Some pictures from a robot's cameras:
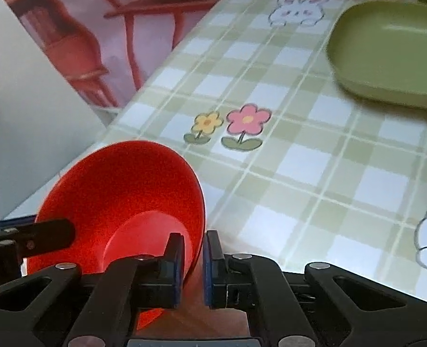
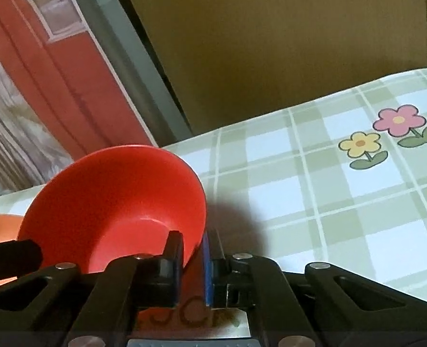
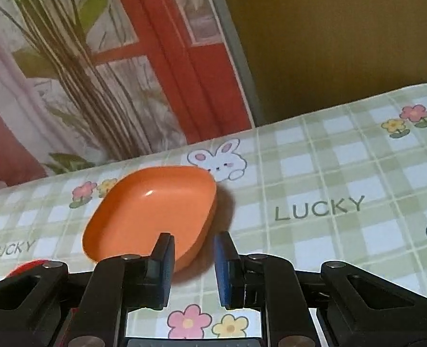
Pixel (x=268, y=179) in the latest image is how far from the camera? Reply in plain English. 41.0 cm, roughly.
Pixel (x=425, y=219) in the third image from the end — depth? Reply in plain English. Looks like 22.2 cm.
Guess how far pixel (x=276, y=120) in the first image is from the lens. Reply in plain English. About 32.0 cm from the camera.
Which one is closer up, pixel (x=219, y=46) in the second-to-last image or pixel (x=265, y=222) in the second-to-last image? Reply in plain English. Pixel (x=265, y=222) in the second-to-last image, I think.
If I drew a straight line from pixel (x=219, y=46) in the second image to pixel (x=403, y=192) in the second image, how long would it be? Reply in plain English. Straight line: 20.8 cm.
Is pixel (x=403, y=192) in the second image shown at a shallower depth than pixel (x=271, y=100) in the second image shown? yes
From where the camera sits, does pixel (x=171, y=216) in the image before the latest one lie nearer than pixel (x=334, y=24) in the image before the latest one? yes
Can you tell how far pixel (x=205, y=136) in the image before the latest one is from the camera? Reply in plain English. About 32.4 cm.
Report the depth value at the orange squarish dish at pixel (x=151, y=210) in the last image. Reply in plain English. It's about 42.0 cm away.
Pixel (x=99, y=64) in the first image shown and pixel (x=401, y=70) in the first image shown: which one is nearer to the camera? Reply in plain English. It looks like pixel (x=401, y=70) in the first image shown is nearer.
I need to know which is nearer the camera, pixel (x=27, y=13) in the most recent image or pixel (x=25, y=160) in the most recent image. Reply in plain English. Pretty sure it's pixel (x=27, y=13) in the most recent image.
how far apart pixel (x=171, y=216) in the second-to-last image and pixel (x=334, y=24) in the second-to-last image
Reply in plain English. 22.2 cm
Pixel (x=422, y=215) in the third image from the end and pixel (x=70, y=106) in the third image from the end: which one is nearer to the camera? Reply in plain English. Pixel (x=422, y=215) in the third image from the end is in front.
